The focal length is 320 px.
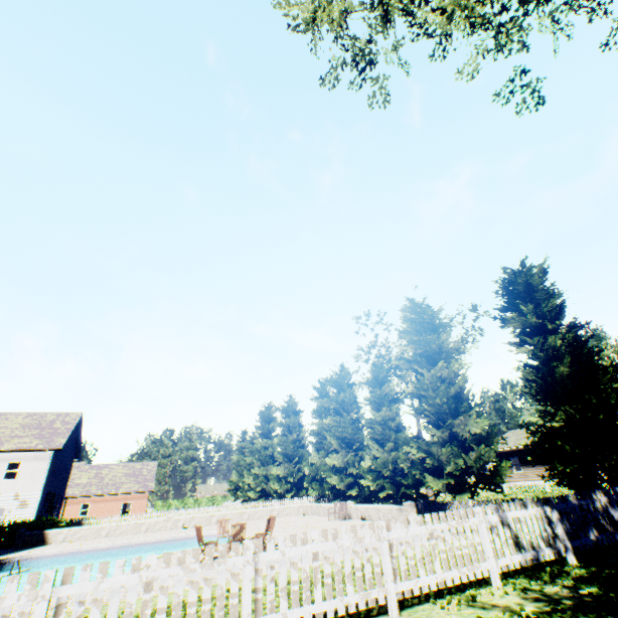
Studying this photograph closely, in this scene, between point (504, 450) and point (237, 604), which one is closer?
point (237, 604)

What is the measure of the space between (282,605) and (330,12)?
16.7 meters

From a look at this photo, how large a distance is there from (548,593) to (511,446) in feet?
115

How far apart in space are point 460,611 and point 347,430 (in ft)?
70.1

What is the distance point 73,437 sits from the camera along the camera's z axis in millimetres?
36840

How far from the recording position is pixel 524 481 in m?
34.1

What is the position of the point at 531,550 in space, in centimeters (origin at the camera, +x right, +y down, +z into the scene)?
(524, 568, 743)

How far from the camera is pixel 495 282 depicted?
16872 mm

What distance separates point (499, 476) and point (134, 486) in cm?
5028

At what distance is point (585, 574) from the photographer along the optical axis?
6992mm

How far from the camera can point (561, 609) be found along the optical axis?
528 cm

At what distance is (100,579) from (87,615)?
4.13 metres

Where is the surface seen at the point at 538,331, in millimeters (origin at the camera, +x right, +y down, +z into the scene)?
(11493, 1179, 15860)

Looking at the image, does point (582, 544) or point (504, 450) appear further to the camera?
point (504, 450)

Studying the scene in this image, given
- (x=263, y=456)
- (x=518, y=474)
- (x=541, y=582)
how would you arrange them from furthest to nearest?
(x=263, y=456) > (x=518, y=474) > (x=541, y=582)

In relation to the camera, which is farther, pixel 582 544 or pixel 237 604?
pixel 582 544

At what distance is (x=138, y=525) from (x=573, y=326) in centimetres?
3058

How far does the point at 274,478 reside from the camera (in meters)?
35.4

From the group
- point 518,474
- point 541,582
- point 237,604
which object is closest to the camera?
point 237,604

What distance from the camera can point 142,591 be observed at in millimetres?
8491

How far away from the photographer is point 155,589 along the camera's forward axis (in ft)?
28.1

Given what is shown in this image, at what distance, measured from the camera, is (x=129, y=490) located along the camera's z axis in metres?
46.9

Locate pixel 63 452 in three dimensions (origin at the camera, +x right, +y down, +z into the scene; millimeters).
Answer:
(-25365, 14981, 33755)
